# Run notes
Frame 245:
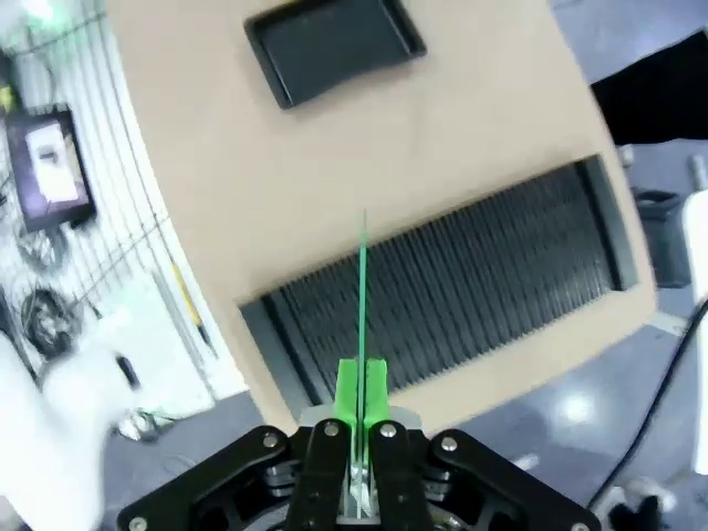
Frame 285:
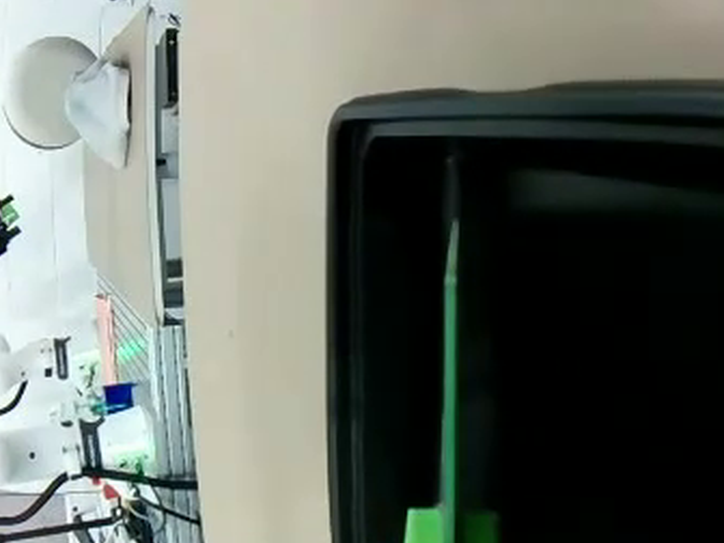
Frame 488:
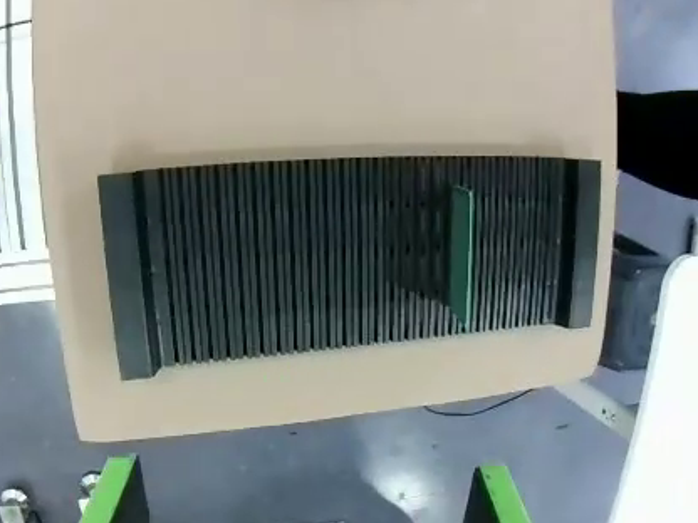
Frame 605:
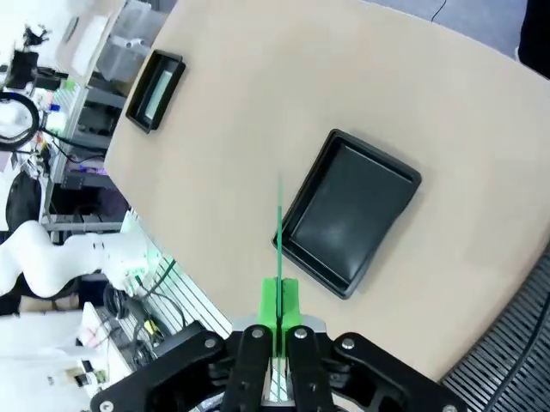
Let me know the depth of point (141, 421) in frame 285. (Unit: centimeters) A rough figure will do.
Roughly 155 centimetres.

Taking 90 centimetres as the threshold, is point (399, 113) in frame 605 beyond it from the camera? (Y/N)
N.

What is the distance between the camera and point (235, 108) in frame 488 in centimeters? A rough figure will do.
Roughly 51 centimetres.

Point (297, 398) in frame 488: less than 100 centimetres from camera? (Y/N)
Y.

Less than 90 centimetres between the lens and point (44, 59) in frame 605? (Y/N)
N.

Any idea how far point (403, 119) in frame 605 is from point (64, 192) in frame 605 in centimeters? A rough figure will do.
Roughly 263 centimetres.

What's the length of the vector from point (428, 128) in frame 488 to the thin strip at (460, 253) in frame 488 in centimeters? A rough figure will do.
Roughly 13 centimetres.

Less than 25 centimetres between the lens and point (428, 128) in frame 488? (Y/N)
N.

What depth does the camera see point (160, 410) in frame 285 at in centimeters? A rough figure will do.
Roughly 148 centimetres.

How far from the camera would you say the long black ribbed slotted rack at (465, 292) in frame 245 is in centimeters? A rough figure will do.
Roughly 46 centimetres.

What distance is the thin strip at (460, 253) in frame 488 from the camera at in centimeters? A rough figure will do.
Roughly 54 centimetres.

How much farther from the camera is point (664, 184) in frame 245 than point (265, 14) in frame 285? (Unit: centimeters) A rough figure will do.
97 centimetres.

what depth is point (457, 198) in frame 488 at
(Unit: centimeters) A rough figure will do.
Roughly 54 centimetres.

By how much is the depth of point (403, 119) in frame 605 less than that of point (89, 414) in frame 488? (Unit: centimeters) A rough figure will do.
15 centimetres.

